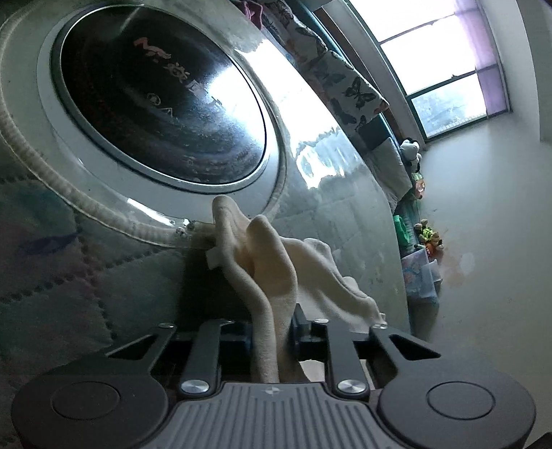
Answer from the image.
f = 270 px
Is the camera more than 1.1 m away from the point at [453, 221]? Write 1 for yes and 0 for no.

1

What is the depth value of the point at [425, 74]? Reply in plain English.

2.24 m.

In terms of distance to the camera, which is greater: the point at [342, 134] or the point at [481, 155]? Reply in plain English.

The farther one is the point at [481, 155].

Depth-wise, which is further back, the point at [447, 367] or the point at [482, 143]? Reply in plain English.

The point at [482, 143] is the farther one.

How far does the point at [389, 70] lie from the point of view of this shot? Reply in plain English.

It's 2.20 m away.

